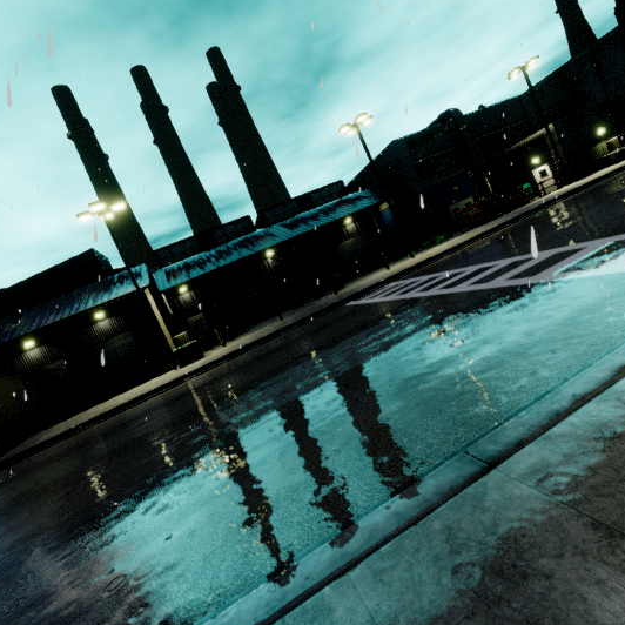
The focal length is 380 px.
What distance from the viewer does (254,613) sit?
2.42m

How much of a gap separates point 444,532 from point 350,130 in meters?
26.7

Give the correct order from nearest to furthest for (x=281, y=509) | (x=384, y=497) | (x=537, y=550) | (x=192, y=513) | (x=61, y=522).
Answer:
(x=537, y=550), (x=384, y=497), (x=281, y=509), (x=192, y=513), (x=61, y=522)

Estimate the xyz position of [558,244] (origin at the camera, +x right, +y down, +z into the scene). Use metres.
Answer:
(6.97, -1.93, 10.76)

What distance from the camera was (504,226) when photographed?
2215cm

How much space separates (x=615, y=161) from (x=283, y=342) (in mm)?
31591

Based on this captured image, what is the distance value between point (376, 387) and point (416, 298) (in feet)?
21.7

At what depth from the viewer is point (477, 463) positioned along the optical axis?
9.45ft

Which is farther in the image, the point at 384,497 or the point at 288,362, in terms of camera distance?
the point at 288,362

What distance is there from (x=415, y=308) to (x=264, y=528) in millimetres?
8100

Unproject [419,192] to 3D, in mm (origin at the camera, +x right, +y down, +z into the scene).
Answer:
(9960, -11250, 34801)

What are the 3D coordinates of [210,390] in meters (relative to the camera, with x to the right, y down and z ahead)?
(-3.26, 2.47, 12.02)

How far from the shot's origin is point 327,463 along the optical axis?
4.45 meters

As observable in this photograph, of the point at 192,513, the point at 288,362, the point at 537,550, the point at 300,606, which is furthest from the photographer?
the point at 288,362

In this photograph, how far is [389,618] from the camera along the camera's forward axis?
205cm

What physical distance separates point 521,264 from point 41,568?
38.2 feet

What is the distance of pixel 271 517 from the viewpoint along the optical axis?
3876mm

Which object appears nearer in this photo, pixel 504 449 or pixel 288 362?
pixel 504 449

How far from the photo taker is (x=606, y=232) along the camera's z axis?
383 inches

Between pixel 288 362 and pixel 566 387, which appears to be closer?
pixel 566 387

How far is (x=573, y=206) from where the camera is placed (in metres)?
17.8

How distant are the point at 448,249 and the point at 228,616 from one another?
21.0 m

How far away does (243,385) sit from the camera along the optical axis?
1057cm
